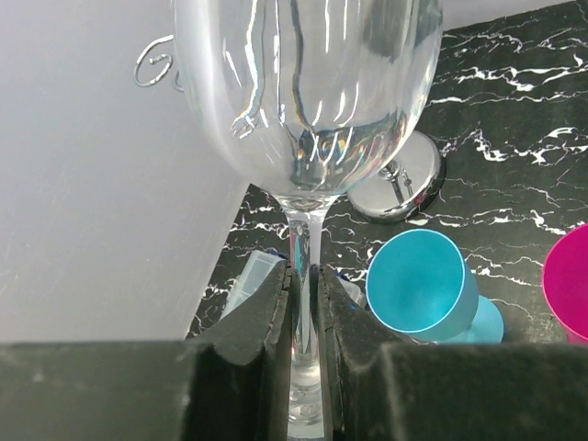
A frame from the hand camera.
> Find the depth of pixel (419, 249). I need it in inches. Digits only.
13.3
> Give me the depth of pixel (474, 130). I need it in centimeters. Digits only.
52.6
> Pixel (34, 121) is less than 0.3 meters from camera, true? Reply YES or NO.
NO
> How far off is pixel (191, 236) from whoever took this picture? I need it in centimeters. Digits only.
70.0
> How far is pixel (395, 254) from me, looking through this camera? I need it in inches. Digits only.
13.5
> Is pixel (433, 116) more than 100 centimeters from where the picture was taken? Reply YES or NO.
NO
